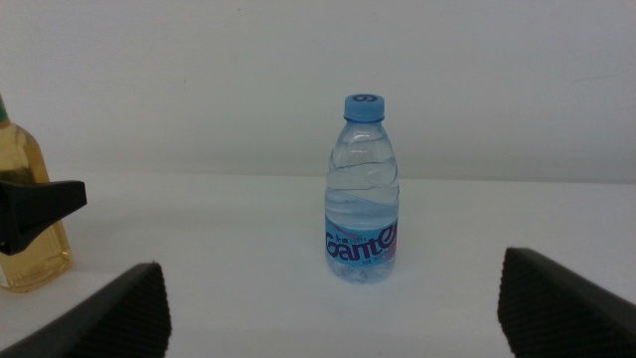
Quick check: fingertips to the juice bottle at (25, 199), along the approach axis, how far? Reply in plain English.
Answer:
The gripper's remaining advance to be level with the juice bottle at (25, 199) is 0.210 metres.
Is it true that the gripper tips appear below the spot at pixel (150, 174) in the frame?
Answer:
Yes.
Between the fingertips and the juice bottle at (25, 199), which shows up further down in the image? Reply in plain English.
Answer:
In the image, the fingertips appear further down.
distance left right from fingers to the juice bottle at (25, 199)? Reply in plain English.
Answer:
Taken left-right from the claw, the juice bottle at (25, 199) is located 0.226 metres to the left.
